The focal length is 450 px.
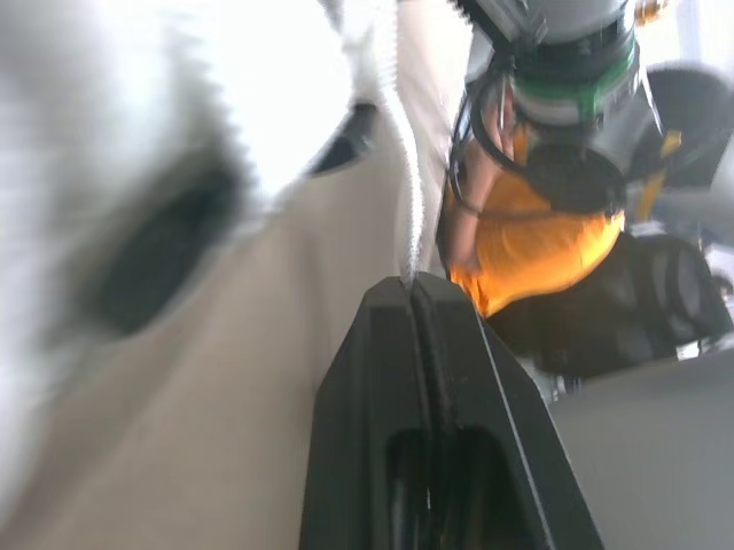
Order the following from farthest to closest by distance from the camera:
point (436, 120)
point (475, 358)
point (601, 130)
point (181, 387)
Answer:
point (436, 120) > point (601, 130) > point (181, 387) > point (475, 358)

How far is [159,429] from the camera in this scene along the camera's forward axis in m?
0.097

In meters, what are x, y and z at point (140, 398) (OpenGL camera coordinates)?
(-0.048, -0.026, -0.093)

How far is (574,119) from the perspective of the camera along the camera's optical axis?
0.223m

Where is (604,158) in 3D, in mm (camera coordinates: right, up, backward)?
(127, 62, -238)

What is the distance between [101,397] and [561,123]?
22.8 cm

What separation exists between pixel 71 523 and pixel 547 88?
0.775 ft

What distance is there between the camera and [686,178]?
0.779ft

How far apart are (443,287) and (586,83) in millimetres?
178

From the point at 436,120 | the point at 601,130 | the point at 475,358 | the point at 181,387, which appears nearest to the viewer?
the point at 475,358

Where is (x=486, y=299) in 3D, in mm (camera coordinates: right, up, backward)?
(246, -52, -932)

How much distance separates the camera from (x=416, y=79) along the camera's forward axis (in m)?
0.285

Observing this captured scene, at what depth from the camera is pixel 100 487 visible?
86 millimetres

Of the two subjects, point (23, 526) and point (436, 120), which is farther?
point (436, 120)

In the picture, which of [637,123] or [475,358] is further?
[637,123]

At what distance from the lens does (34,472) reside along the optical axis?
7.8cm

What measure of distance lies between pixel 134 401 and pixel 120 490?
18 mm

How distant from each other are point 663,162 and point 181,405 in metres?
0.257

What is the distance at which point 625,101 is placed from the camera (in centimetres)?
21.9

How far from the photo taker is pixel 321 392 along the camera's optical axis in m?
0.067

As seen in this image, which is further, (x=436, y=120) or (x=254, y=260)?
(x=436, y=120)

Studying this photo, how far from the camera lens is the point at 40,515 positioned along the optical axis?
77 millimetres

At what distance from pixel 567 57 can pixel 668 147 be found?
8.1cm
